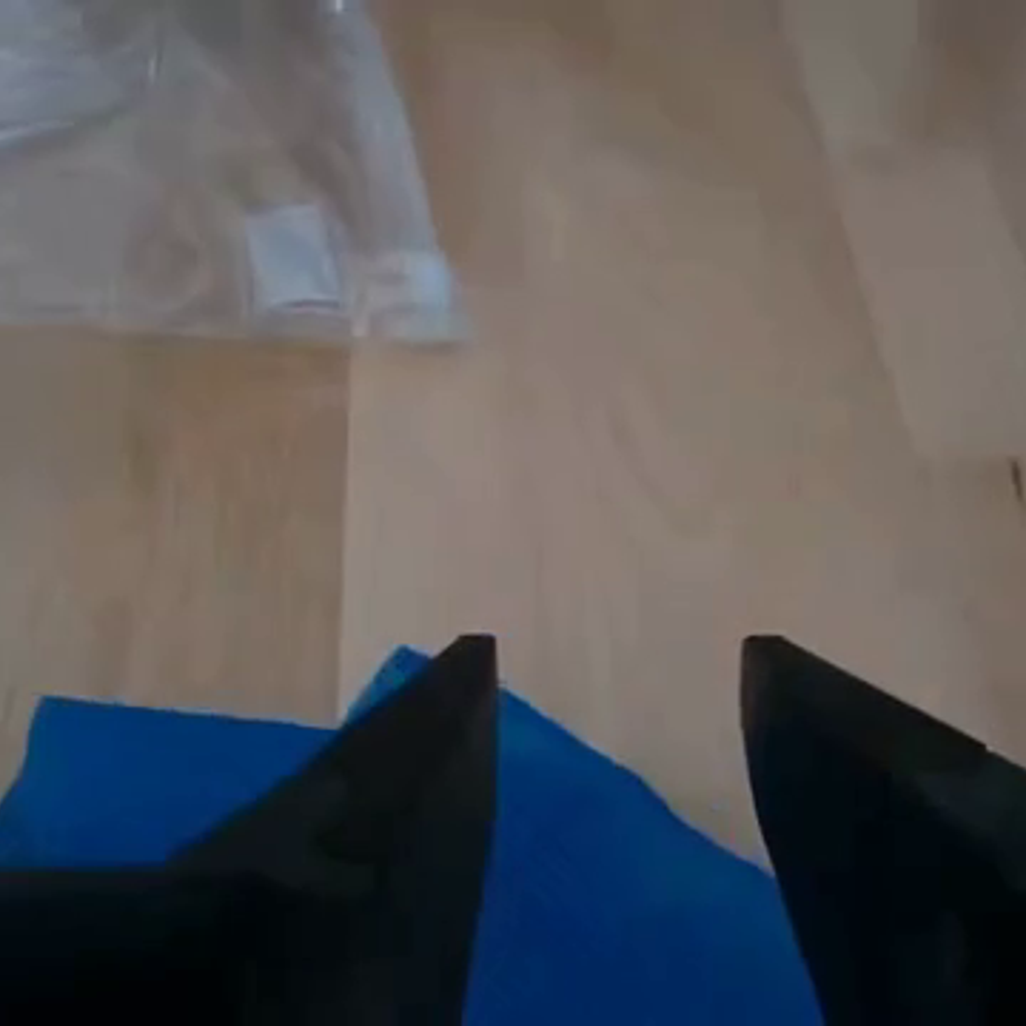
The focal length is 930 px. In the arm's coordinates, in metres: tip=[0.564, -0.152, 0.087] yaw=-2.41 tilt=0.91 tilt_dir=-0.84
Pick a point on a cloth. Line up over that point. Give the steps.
Cloth: pixel (634, 927)
Where the gripper would land: (592, 827)
Gap right in the image: about 0.007 m
Gap up in the image: about -0.017 m
Image right, in the arm's axes = (cos(yaw), sin(yaw)) = (cos(-2.41), sin(-2.41)) = (-0.744, -0.668)
Image up, in the arm's axes = (-sin(yaw), cos(yaw)) = (0.668, -0.744)
Move = gap right * image right + gap up * image up = 0.007 * (-0.744, -0.668) + (-0.017) * (0.668, -0.744) = (-0.017, 0.008) m
New position = tip + move = (0.564, -0.152) + (-0.017, 0.008) = (0.547, -0.144) m
Distance to move = sqrt((-0.017)^2 + 0.008^2) = 0.019 m
Already lined up (within 0.02 m)? 0.019 < 0.02, so yes
